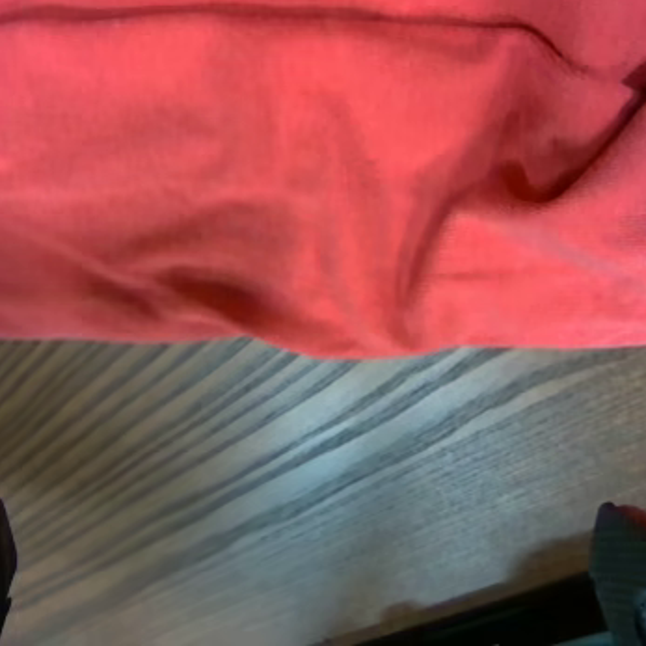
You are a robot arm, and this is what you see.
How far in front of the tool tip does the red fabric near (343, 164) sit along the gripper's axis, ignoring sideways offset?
0.097 m more.
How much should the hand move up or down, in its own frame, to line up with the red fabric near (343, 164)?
The gripper should go 0.038 m up.
